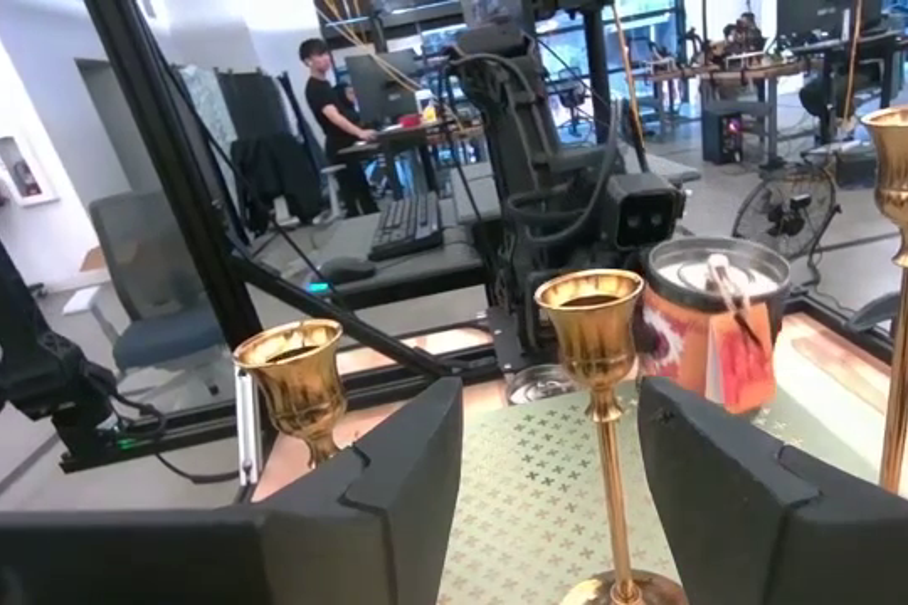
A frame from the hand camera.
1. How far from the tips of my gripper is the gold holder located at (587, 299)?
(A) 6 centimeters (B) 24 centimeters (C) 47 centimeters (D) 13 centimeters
(A)
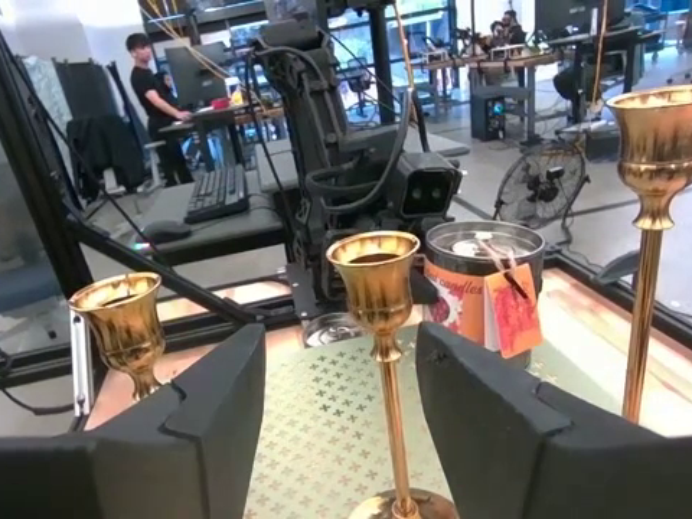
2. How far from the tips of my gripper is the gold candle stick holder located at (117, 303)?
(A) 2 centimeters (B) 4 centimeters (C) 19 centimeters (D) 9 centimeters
(D)
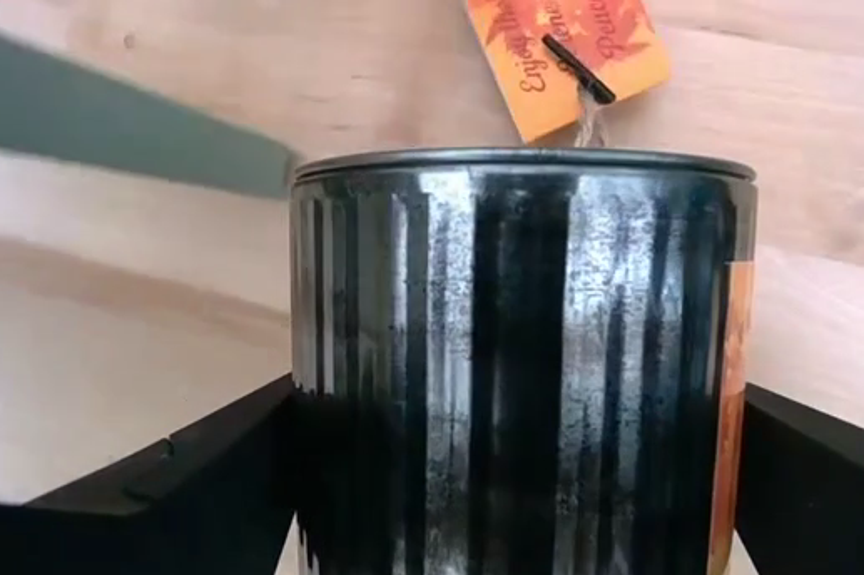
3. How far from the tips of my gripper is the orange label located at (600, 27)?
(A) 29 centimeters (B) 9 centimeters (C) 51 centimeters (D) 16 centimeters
(B)
